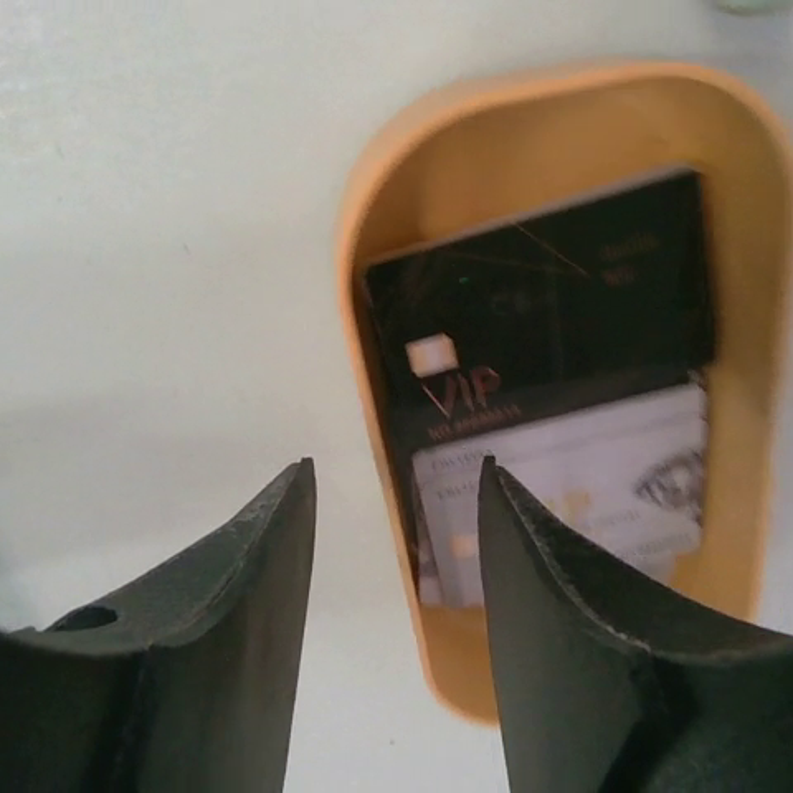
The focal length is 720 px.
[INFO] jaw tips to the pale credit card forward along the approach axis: 3.3 cm
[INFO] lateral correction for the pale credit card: 6.1 cm right
